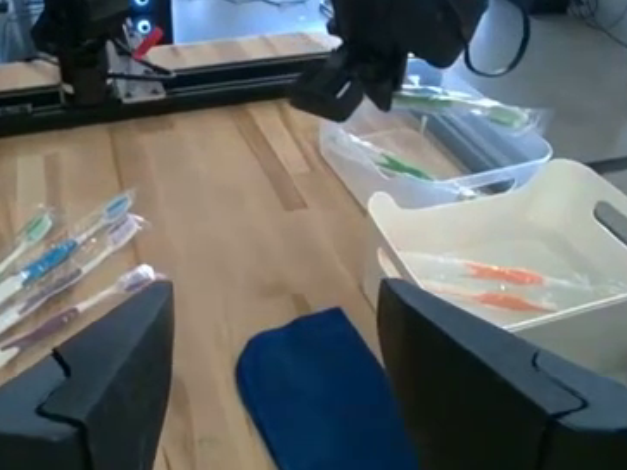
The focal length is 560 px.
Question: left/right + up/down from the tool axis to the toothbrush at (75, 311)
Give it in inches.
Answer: Correction is 5.2 inches to the left and 6.5 inches down.

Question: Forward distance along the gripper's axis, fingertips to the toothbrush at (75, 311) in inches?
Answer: About 10.9 inches, forward only.

